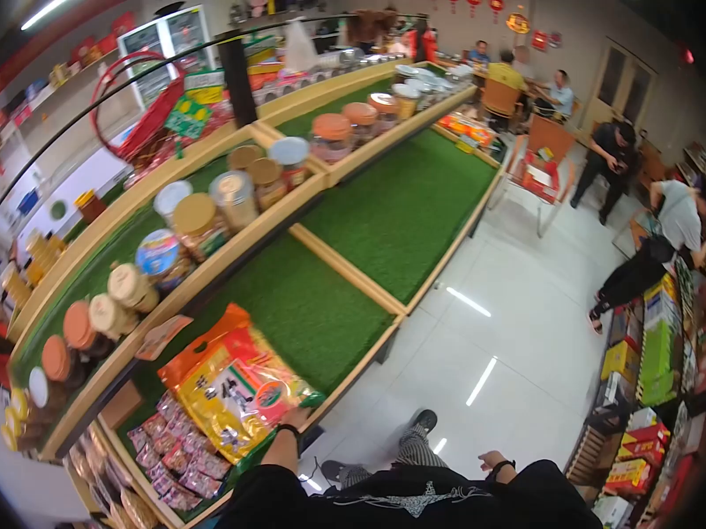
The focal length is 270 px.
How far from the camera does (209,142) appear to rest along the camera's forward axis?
682mm

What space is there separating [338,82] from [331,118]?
47.2 cm

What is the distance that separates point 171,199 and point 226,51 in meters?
0.468

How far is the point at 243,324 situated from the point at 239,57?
2.738 ft

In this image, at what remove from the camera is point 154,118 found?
591mm

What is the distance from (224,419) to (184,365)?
22.8 cm

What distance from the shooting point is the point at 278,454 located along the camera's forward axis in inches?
15.25

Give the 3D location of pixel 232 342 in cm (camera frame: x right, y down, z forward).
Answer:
(-38.4, 25.3, 78.4)

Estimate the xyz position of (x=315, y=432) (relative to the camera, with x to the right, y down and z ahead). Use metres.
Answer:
(-0.140, 0.652, 0.897)

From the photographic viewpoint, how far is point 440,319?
1630 mm

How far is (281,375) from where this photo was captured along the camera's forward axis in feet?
2.446

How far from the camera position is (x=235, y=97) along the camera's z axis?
0.638 meters

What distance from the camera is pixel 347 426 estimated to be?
1.254 metres

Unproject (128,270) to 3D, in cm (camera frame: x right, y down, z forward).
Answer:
(-39.6, 1.4, 35.5)

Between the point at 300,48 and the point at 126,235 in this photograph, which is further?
the point at 300,48

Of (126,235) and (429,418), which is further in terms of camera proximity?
(429,418)

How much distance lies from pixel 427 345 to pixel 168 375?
4.513ft

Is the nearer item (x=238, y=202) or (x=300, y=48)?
(x=238, y=202)

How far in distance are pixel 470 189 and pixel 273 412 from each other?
1369mm

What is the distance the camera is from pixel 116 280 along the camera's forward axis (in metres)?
0.335

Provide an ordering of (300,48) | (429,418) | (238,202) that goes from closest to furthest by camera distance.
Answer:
(238,202) → (300,48) → (429,418)

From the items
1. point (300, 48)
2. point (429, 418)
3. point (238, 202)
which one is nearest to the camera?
point (238, 202)

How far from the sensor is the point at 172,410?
63.9 centimetres
